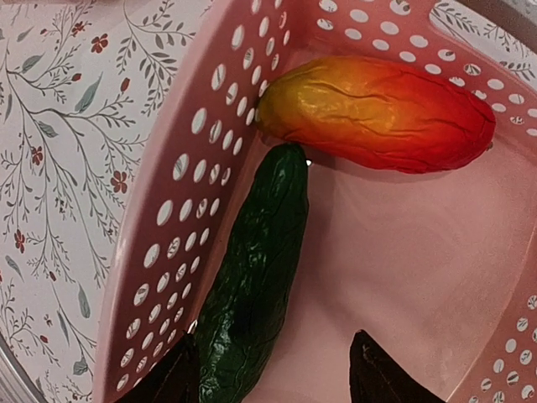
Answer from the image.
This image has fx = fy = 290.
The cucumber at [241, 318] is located 2 cm from the end effector's fingertips.
